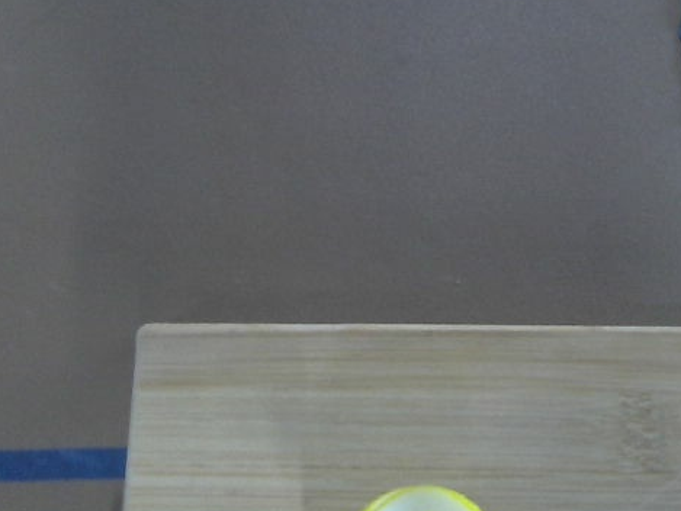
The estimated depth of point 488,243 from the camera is 9 in.
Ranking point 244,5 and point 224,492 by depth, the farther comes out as point 244,5.
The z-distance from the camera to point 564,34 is 9 in.
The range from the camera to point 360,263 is 9 in.
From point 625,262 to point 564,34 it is 3 in.
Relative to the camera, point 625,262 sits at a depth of 9 in.
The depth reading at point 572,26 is 9 in.
